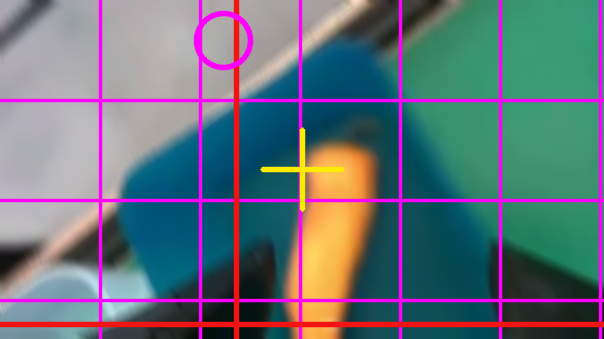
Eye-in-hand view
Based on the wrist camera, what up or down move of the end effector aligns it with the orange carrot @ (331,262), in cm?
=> 4.9 cm down
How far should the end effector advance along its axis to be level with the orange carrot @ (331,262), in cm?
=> Roughly 8.5 cm
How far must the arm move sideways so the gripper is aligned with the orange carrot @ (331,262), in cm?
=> 1.8 cm left
